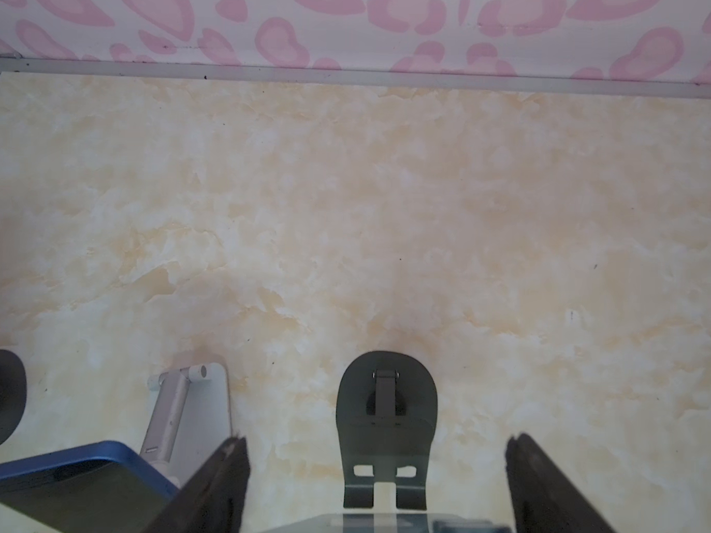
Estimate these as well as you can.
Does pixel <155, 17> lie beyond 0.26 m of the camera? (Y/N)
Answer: Y
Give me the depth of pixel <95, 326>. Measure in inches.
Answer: Around 13.2 in.
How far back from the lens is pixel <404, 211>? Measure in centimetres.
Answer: The depth is 32.8 cm.
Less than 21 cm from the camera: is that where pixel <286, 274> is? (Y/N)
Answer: N
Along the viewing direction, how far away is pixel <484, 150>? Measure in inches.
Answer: 13.2 in from the camera.
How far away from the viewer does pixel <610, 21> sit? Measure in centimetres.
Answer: About 30.3 cm from the camera.
